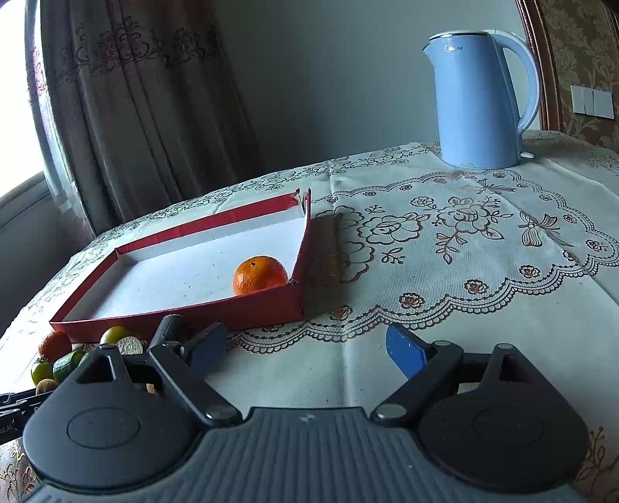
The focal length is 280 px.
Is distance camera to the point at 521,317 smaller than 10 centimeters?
No

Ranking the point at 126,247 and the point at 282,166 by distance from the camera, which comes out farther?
point at 282,166

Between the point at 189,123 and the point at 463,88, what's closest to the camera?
point at 463,88

